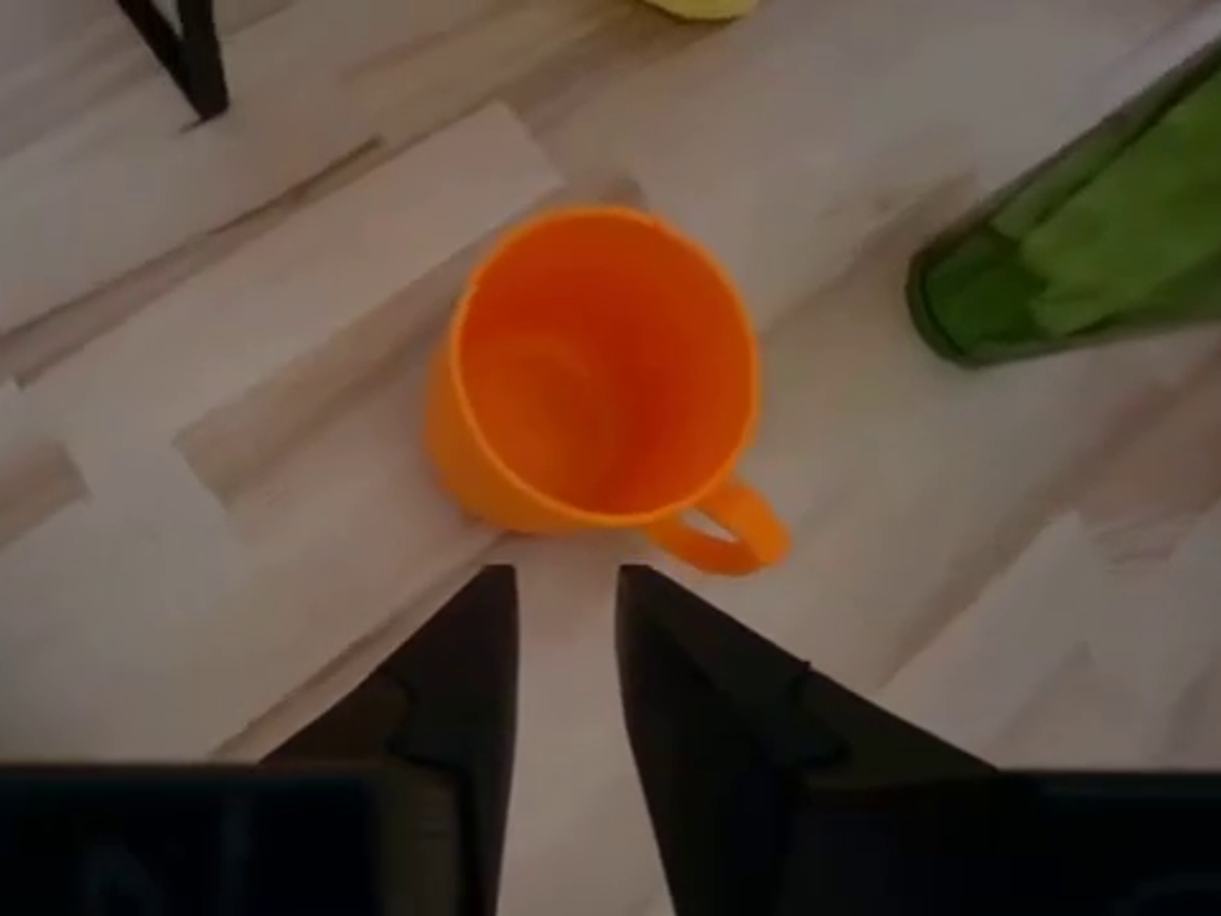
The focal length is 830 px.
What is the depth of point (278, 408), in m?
0.287
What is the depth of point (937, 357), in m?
0.346
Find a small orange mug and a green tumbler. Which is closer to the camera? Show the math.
Small orange mug: at (596, 372), depth ≈ 29.9 cm
Green tumbler: at (1143, 240), depth ≈ 24.5 cm
Depths: 24.5 < 29.9
Answer: green tumbler
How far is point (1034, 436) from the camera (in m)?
0.352
